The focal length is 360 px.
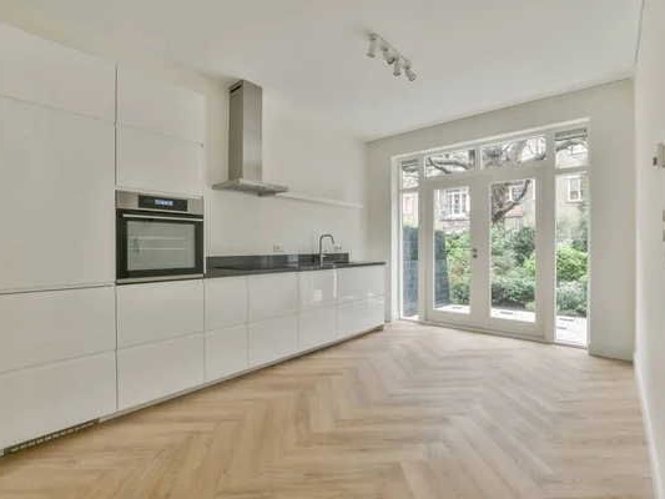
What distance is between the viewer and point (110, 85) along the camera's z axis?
7.40 feet

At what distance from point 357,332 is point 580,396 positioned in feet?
7.31

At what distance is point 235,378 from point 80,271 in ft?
5.09

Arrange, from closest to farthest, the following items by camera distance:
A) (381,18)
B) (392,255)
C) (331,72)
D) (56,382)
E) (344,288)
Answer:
1. (56,382)
2. (381,18)
3. (331,72)
4. (344,288)
5. (392,255)

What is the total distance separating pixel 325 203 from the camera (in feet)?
15.9

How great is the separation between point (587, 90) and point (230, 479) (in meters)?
4.65

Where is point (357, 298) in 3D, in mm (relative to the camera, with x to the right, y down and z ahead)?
(294, 595, 4395)

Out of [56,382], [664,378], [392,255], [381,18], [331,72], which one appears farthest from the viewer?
[392,255]

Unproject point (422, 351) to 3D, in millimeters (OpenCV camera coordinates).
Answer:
(949, 1082, 3904)

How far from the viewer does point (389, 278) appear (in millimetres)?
5450

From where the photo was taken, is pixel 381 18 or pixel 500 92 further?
pixel 500 92

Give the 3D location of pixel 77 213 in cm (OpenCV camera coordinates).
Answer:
(-152, -21, 210)

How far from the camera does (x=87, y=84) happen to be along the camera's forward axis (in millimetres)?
2153

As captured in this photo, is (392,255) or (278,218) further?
(392,255)

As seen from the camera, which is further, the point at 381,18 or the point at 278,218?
the point at 278,218

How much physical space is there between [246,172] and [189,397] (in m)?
2.08

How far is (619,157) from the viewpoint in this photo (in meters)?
3.67

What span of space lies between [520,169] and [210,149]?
3531 mm

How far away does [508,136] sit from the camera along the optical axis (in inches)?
175

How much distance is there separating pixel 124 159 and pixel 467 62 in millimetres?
2888

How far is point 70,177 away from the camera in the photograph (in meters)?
2.07

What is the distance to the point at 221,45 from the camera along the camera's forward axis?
114 inches

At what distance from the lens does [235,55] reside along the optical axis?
307cm
